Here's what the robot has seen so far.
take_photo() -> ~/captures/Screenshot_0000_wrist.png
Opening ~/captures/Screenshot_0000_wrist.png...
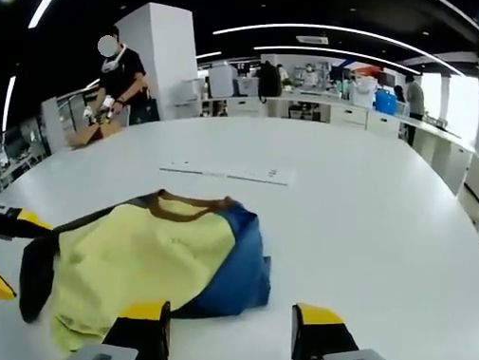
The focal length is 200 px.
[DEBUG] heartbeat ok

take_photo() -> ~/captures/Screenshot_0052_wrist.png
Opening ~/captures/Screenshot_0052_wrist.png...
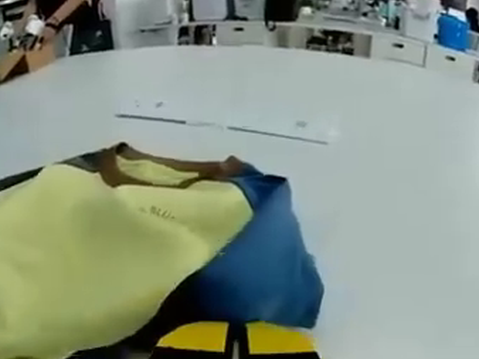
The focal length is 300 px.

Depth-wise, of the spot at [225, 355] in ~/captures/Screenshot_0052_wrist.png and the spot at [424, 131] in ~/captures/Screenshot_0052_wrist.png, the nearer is the spot at [225, 355] in ~/captures/Screenshot_0052_wrist.png.
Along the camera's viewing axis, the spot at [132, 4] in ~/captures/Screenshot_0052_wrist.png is 2414 mm out.
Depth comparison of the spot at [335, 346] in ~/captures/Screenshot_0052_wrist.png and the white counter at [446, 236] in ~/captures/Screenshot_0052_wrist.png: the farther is the white counter at [446, 236] in ~/captures/Screenshot_0052_wrist.png.
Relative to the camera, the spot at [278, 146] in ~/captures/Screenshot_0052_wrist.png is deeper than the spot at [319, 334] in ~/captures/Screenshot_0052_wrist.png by 169 mm.
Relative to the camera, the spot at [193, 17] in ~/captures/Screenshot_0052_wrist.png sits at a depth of 2179 mm.
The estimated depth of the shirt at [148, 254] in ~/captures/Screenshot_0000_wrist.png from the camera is 162 mm.
